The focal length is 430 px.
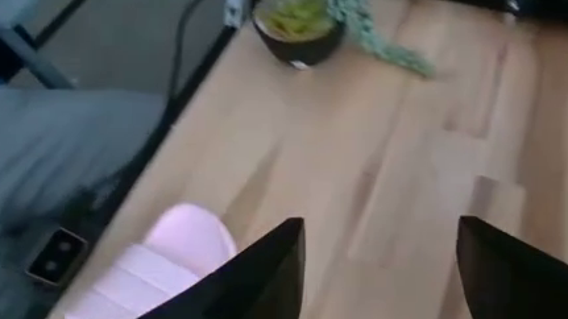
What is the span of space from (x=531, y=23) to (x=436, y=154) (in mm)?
208

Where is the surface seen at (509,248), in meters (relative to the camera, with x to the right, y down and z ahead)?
(0.045, 0.018, 0.080)

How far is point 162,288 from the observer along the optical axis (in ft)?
1.12

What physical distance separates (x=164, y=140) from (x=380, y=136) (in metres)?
0.23

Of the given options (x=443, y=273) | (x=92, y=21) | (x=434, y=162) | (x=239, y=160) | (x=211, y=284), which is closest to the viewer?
(x=211, y=284)

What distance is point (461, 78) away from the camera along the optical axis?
17.09 inches

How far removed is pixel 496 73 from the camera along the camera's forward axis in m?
0.43

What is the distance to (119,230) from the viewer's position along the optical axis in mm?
437

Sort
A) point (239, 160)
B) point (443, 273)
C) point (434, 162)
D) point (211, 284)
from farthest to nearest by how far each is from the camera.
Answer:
point (239, 160)
point (434, 162)
point (443, 273)
point (211, 284)

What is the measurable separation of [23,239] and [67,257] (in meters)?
0.04

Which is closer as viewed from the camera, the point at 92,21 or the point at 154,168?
the point at 154,168

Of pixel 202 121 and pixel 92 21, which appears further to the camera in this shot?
pixel 92 21

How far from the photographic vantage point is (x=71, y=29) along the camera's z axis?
2.07 m

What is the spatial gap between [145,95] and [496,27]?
0.41m

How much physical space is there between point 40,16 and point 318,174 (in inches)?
87.73

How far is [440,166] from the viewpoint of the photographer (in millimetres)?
390

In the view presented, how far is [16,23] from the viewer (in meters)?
0.81

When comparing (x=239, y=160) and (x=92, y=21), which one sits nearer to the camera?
(x=239, y=160)

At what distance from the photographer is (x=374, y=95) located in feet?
1.47

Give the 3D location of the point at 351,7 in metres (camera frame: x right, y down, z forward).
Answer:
(0.070, -0.158, 0.439)

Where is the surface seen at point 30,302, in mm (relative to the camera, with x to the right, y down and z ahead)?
(-224, 128, 417)

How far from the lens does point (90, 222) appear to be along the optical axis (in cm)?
43.2

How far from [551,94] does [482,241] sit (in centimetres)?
40.0
